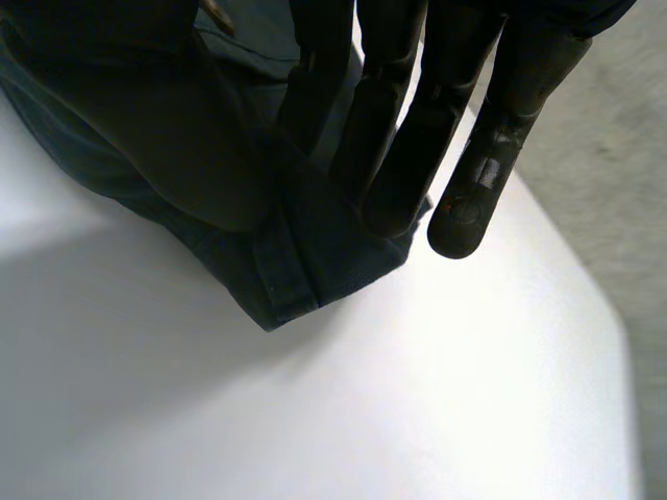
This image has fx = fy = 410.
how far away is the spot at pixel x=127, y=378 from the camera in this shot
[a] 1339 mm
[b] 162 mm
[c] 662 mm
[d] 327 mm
b
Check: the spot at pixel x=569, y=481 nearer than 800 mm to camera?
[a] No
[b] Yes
b
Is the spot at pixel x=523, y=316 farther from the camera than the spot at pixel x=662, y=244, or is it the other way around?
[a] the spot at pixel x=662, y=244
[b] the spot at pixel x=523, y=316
a
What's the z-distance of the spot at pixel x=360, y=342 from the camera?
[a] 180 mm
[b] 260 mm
b
